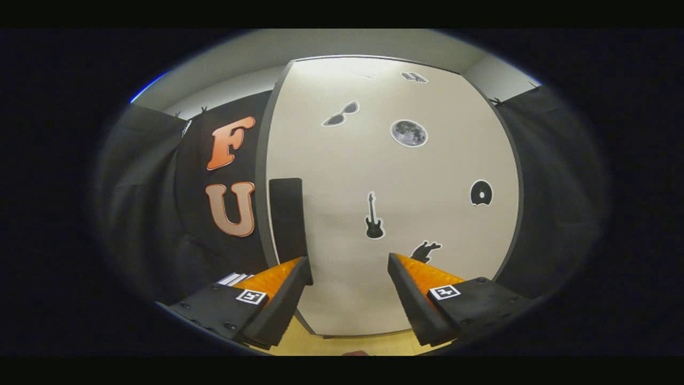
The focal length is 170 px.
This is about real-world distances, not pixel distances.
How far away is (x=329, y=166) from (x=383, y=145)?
0.075m

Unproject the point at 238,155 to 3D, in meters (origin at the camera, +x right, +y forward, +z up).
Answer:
(-0.500, 0.679, 0.235)

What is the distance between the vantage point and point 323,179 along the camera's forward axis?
0.209 metres

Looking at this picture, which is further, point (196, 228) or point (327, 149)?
point (196, 228)

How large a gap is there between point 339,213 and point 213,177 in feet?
2.696

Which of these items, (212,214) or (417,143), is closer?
(417,143)

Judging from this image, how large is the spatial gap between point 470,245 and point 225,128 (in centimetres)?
108.0

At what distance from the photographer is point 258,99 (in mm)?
697

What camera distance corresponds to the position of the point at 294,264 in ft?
0.454

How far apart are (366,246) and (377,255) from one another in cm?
2.0

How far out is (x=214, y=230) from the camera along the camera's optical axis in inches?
27.49

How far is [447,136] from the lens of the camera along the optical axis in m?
0.210

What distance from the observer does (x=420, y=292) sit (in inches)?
3.33

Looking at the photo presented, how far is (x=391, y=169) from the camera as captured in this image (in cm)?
21.0

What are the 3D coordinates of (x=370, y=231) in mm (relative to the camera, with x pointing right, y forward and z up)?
(30, 210, -45)

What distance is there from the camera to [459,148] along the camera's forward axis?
8.25 inches
